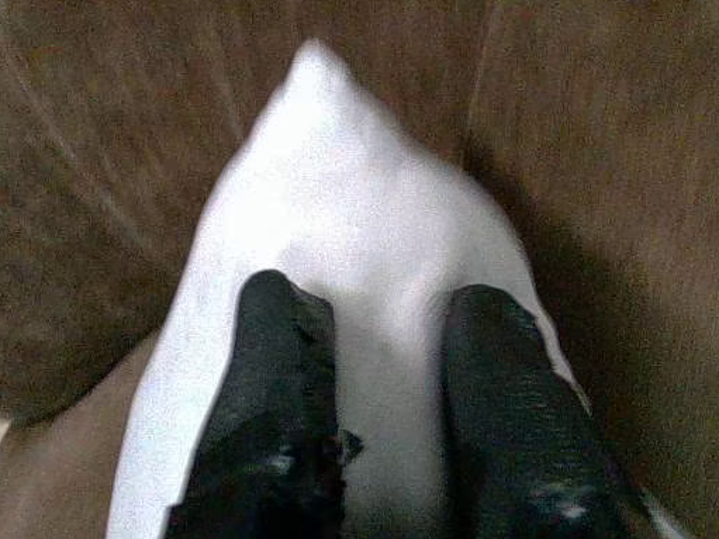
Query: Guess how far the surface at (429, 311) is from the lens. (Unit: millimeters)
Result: 90 mm.
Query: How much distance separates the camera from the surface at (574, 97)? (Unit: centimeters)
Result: 25 cm.
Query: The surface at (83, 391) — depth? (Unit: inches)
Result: 24 in.
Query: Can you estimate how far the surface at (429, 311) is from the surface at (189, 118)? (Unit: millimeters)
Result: 382 mm.
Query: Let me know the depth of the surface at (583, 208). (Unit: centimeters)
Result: 26 cm.
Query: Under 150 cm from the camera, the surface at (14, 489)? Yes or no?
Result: Yes.
